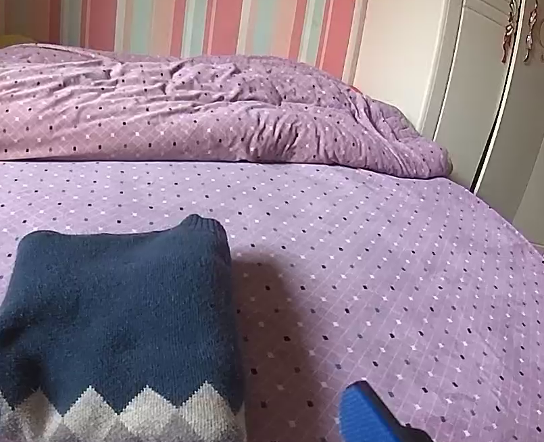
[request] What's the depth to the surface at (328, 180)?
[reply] Approximately 38.7 in.
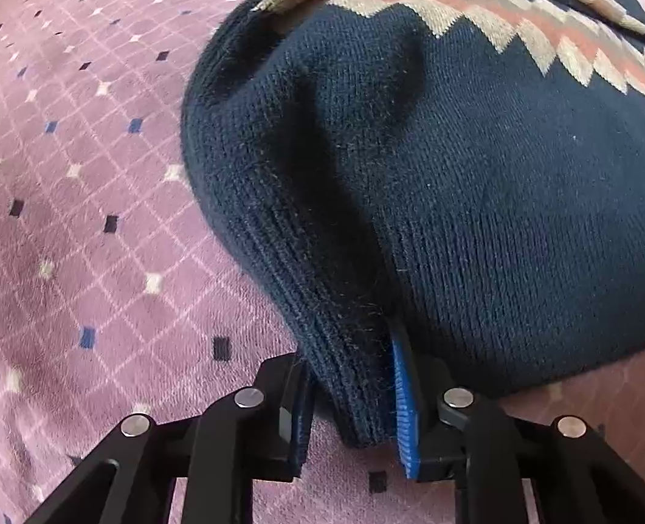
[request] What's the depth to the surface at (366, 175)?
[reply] Approximately 5.1 in.
